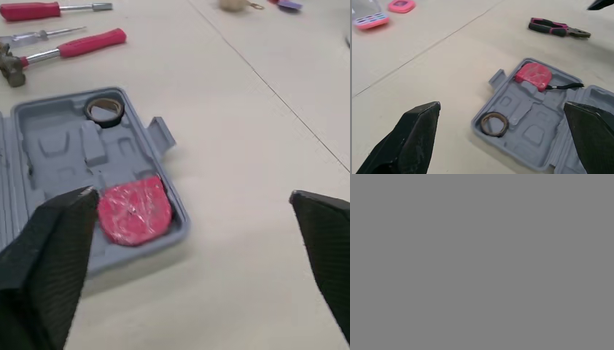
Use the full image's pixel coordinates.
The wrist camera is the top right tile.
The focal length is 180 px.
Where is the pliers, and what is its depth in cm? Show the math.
Position in the image: (557, 27)
Endpoints: (529, 23), (590, 35)
Apparent span = sqrt((590 - 529)^2 + (35 - 23)^2) = 62 px
Actual span ≈ 15.3 cm
Depth = focal length * actual span / apparent span = 180 * 15.3 / 62 = 44.4 cm
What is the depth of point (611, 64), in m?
0.393
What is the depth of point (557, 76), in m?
0.343
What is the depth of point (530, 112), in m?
0.292
